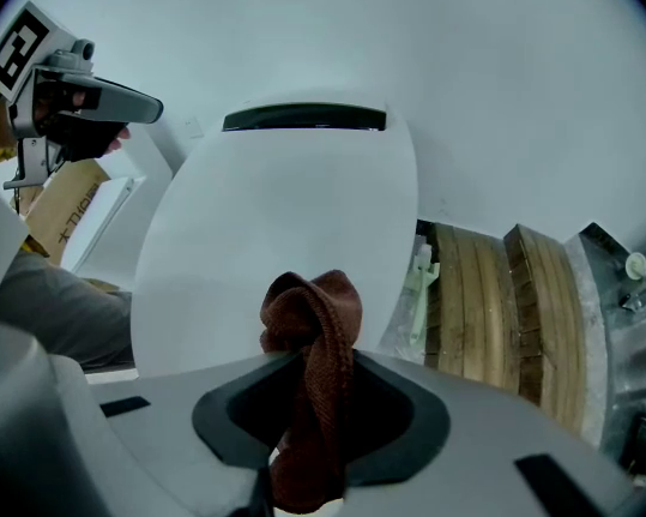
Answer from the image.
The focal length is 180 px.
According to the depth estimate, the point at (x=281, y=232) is 194 mm from the camera.
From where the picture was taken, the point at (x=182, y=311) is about 174 mm away.
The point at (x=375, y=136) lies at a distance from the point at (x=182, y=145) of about 808 mm.
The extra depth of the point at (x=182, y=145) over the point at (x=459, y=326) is 114 mm.
